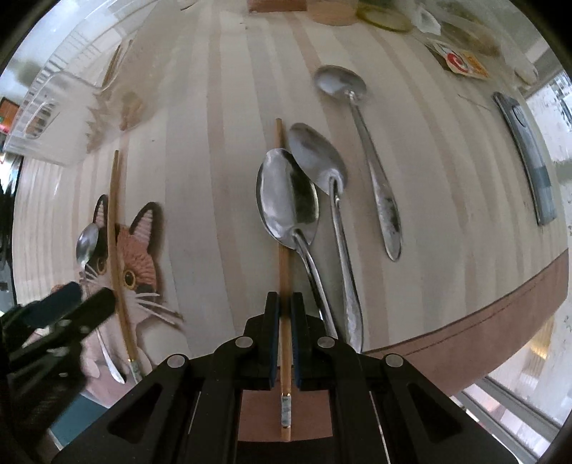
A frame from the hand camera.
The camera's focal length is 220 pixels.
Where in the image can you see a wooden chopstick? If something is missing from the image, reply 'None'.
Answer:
(285, 267)
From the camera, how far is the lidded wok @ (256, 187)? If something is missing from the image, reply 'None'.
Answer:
None
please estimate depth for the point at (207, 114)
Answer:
138 mm.
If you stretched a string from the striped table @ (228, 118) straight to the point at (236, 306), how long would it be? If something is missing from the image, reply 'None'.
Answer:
129 mm.
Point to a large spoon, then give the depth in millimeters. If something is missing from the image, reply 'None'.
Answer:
(287, 199), 112 mm
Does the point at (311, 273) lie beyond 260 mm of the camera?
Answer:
No.
